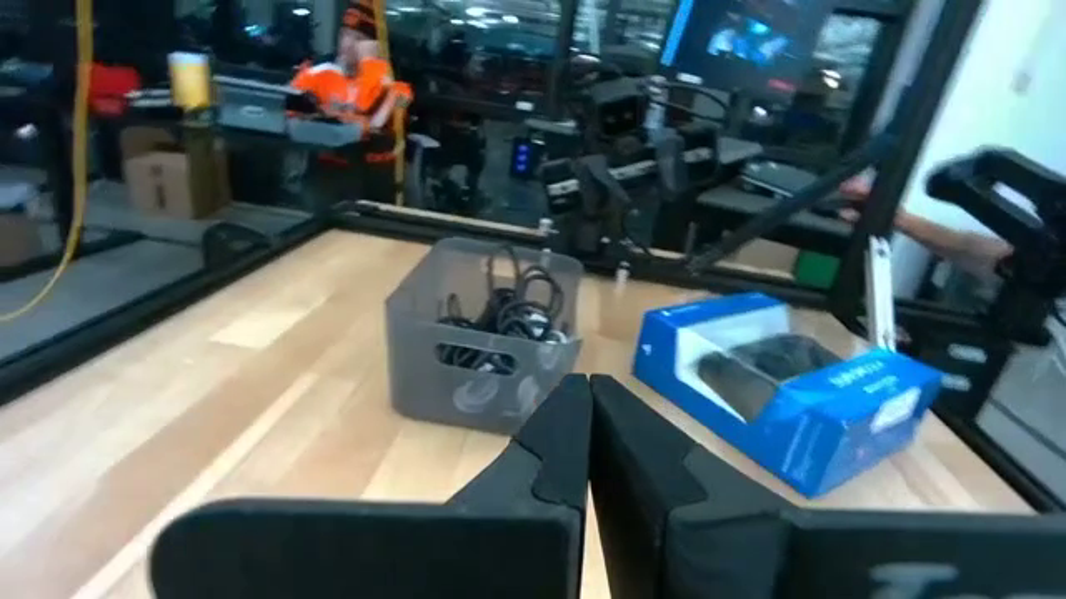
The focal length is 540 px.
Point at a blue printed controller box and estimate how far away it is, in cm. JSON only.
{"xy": [816, 408], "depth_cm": 36.5}
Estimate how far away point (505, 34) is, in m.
2.838
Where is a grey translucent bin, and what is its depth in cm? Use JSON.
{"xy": [445, 393], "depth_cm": 37.7}
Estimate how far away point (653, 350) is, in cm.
48.1
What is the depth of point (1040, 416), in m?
2.233
